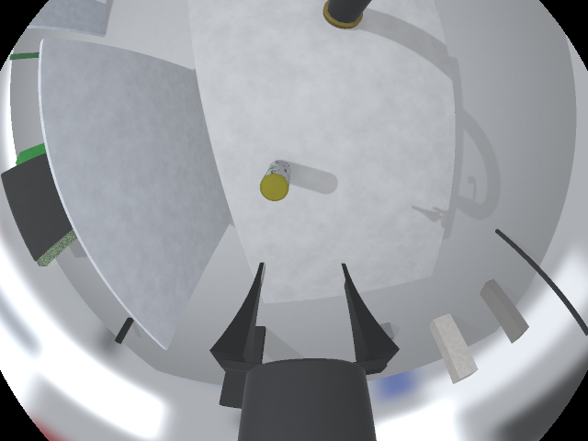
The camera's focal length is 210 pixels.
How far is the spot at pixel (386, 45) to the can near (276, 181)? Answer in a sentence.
Taking depth into account, the spot at pixel (386, 45) and the can near (276, 181) are 424 mm apart.
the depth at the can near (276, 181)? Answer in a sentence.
From the lens, the can near (276, 181) is about 356 mm away.
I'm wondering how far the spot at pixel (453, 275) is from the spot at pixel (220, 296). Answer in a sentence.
The segment joining the spot at pixel (220, 296) and the spot at pixel (453, 275) has a length of 2425 mm.
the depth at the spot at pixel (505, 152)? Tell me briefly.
The depth of the spot at pixel (505, 152) is 1048 mm.
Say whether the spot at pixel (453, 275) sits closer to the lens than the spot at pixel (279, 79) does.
no
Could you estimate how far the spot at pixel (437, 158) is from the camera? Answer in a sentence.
From where the picture was taken, the spot at pixel (437, 158) is about 448 mm away.
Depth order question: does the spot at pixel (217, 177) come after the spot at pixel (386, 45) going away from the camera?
yes
